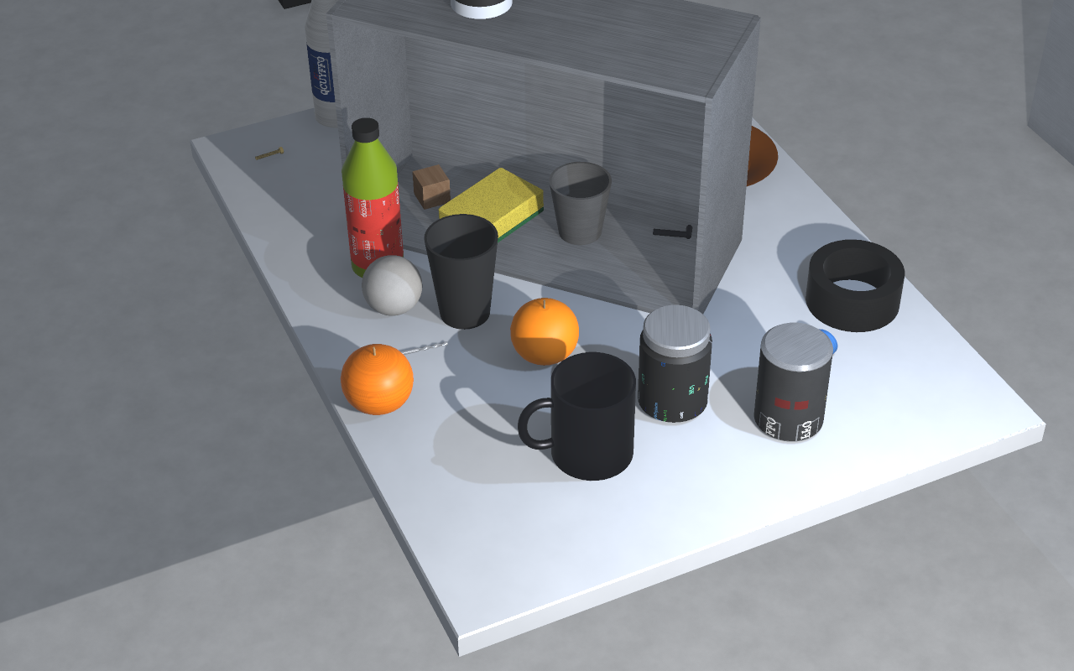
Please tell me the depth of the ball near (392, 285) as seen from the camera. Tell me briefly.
1.99 metres or so.

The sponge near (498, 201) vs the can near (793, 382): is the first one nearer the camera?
No

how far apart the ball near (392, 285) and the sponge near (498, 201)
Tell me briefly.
0.21 metres or so.

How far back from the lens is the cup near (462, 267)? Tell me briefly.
The cup near (462, 267) sits about 1.94 metres away.

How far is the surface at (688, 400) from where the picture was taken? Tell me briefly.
Its depth is about 1.88 metres.

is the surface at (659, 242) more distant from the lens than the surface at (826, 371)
Yes

